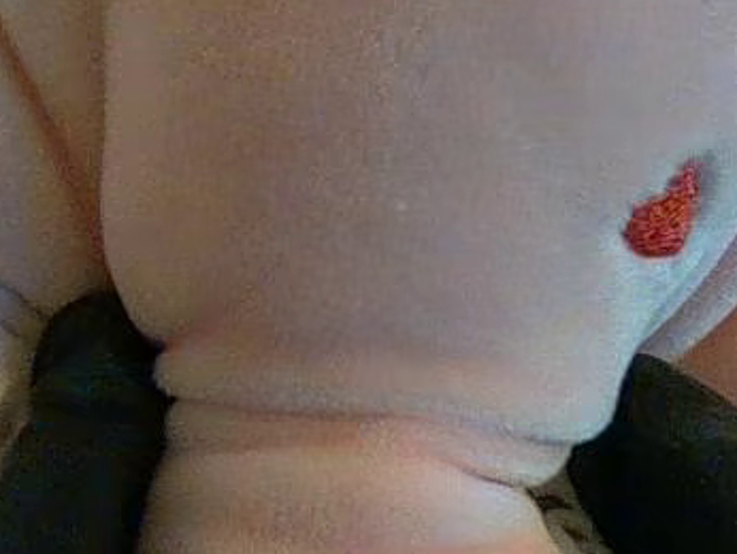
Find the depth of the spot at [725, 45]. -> ~6.7 cm.
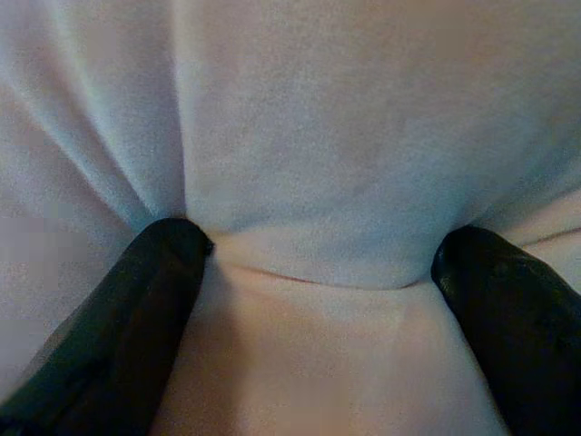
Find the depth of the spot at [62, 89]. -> ~6.6 cm.
